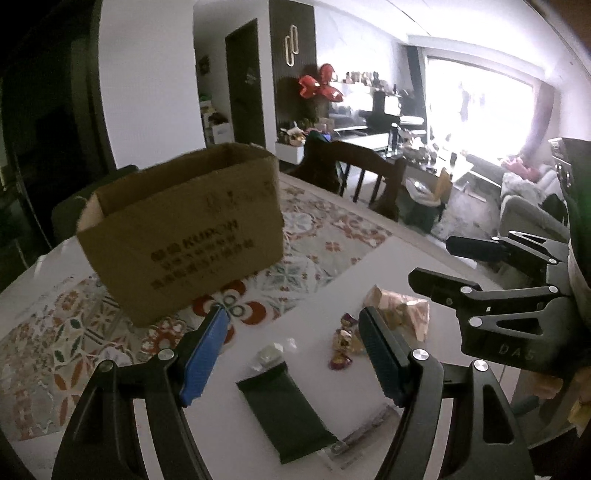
(1) Given the open cardboard box at pixel <181, 236> and the point at pixel <229, 436>, return the one farther from the camera.
Solution: the open cardboard box
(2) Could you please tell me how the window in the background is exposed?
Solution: Very bright and overexposed
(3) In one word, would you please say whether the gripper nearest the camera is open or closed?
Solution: Open
(4) How far is the open cardboard box at pixel <181, 236> away from the dark green flat packet at pixel <286, 414>? No need to be exact.
Solution: 20 centimetres
(5) How far is it from the patterned table runner at pixel <325, 236> over to the point at pixel <229, 436>? No need to be exact.
Solution: 31 centimetres
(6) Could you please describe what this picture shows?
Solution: Black gripper fingers reach over a pale table holding a cardboard box, a patterned runner and several small wrapped items, with a living area in the background.
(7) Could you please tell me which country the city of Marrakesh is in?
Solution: Morocco
(8) What's the depth of the patterned table runner at pixel <325, 236> in this frame? No need to be exact.
Solution: 37 centimetres
